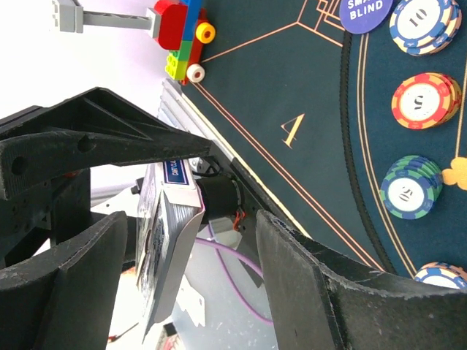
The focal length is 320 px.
Fingertips to the chip located at (422,99), what's the distance? 21.0 cm.
